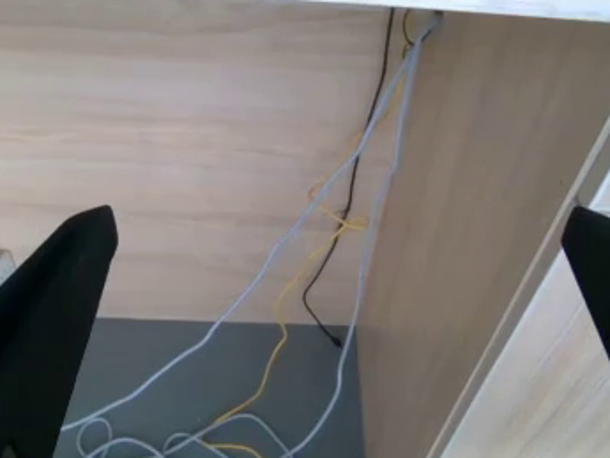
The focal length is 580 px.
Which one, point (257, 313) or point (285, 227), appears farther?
point (257, 313)

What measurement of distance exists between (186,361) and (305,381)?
0.240m

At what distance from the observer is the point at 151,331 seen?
121.9 centimetres

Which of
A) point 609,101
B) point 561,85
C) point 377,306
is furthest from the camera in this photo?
point 377,306

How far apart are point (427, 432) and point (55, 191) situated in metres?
0.719

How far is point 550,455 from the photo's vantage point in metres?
0.643

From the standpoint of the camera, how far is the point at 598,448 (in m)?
0.625

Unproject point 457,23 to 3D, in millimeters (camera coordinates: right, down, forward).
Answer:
(170, -227, 667)

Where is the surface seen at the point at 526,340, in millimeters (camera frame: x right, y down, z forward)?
(183, 93, 486)

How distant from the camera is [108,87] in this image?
2.866 feet

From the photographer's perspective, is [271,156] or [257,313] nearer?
[271,156]

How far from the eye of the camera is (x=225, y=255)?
1.115 meters

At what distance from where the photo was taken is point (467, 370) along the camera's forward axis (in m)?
0.575

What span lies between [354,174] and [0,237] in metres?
0.662

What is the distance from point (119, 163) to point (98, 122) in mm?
80

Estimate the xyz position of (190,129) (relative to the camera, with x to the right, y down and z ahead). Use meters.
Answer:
(-0.176, -0.151, 0.923)

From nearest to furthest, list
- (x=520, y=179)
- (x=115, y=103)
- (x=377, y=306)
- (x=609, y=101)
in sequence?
1. (x=609, y=101)
2. (x=520, y=179)
3. (x=115, y=103)
4. (x=377, y=306)

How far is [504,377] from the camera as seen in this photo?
52.8 cm

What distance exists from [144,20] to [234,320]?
25.55 inches

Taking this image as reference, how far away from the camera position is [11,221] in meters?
1.066

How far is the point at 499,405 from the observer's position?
0.563 m

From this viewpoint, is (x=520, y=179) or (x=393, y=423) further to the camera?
(x=393, y=423)

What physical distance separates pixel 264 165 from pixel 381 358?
0.370 meters
